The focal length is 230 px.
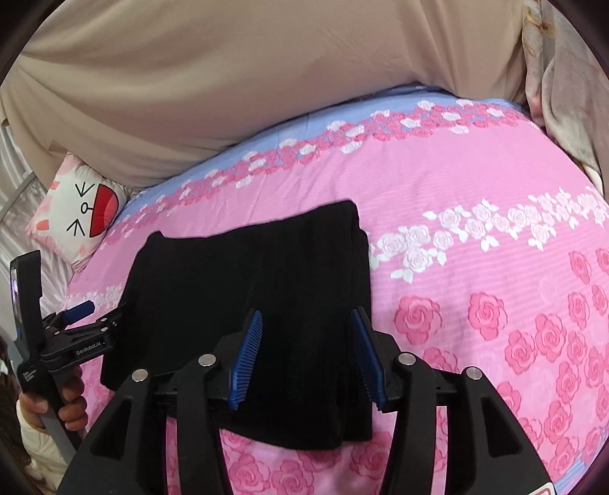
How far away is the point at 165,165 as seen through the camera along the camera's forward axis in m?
0.532

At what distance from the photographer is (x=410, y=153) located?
265 millimetres

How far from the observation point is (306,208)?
0.265 meters

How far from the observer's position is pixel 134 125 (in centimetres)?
38.0

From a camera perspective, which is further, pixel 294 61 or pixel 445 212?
pixel 294 61

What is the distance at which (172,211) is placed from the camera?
0.427 meters

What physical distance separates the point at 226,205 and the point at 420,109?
1.212ft

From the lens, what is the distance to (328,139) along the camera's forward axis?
0.362m

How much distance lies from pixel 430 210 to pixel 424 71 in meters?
0.335

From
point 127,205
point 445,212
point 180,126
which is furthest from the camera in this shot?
point 127,205

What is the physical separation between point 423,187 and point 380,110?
237mm

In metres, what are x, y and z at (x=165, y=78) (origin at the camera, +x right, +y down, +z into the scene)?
(-0.261, -0.330, 0.283)

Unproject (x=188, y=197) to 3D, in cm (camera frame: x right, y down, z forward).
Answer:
(-24.8, -12.4, 43.9)

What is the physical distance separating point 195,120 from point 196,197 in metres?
0.165

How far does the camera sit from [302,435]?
0.366ft

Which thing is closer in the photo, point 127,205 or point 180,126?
point 180,126

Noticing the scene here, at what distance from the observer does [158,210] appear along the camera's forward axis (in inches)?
18.78

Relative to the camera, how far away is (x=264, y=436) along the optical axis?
0.120 m

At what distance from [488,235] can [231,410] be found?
0.219 meters

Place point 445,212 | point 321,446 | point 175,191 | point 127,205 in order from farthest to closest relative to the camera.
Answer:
point 127,205 > point 175,191 > point 445,212 > point 321,446

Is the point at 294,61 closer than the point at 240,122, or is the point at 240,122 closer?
the point at 294,61

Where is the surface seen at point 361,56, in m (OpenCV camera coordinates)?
(0.091, -0.337, 0.285)

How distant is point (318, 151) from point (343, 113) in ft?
0.453
